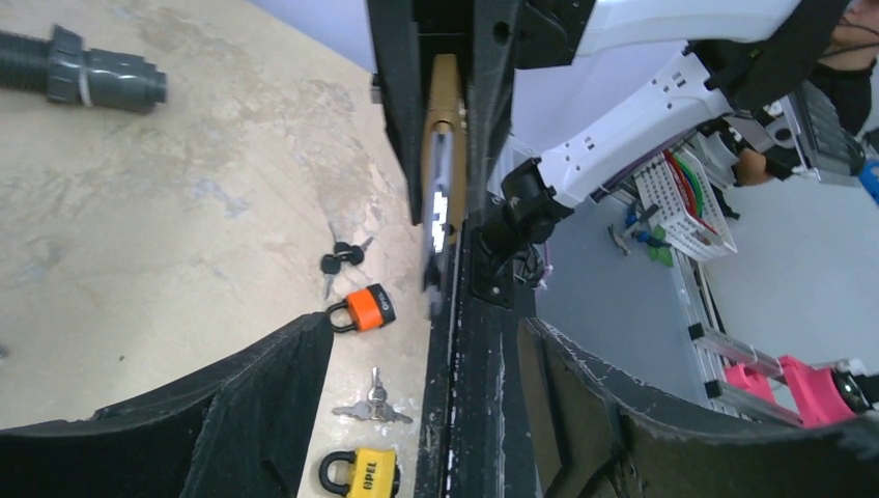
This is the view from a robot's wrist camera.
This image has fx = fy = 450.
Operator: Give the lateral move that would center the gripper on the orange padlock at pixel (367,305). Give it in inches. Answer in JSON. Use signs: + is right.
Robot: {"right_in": -3.0}
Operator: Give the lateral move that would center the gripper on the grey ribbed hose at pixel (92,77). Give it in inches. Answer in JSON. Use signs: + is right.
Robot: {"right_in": -12.5}
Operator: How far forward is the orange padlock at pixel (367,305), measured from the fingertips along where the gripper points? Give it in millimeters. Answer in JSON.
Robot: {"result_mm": 193}
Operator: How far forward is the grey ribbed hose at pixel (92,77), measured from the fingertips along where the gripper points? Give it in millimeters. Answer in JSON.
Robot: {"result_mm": 309}
